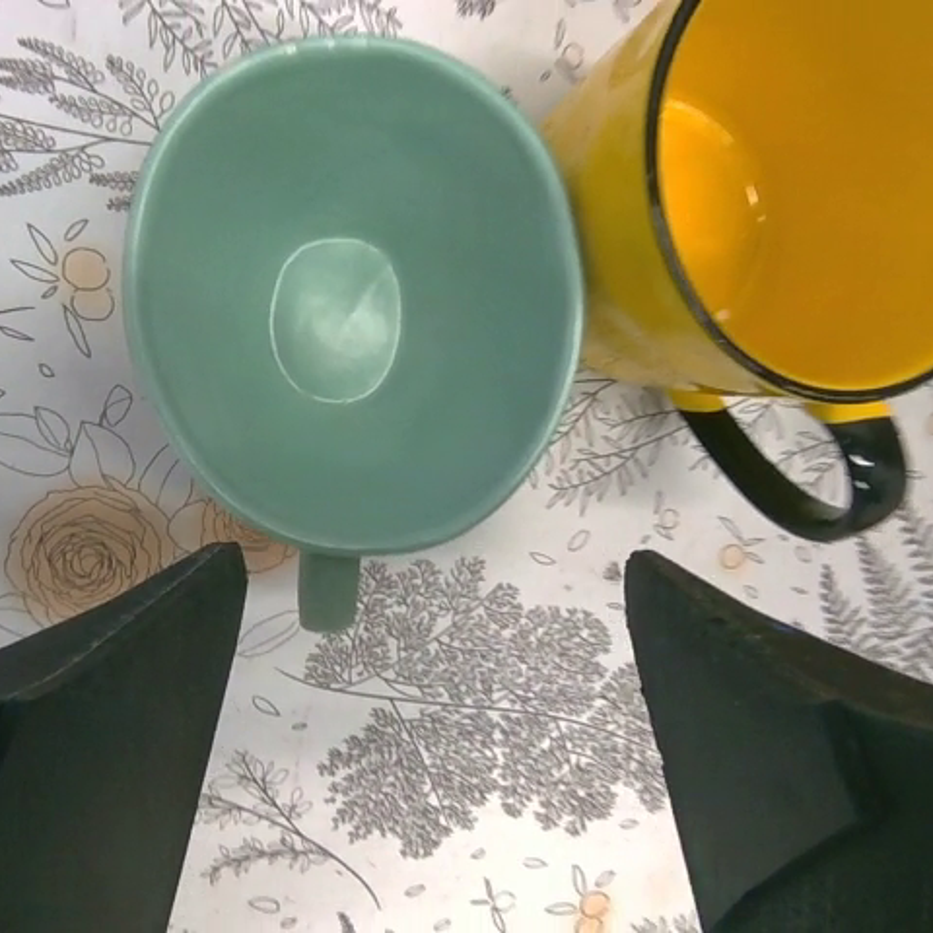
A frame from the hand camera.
Left or right: which way does the teal mug at column 358, row 292 travel to reach the yellow mug at column 807, row 179 in this shot? Return JSON.

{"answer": "right"}

Robot gripper fingers open to 5 cm: is the teal mug at column 358, row 292 narrow enough to fit between them? Return JSON.

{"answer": false}

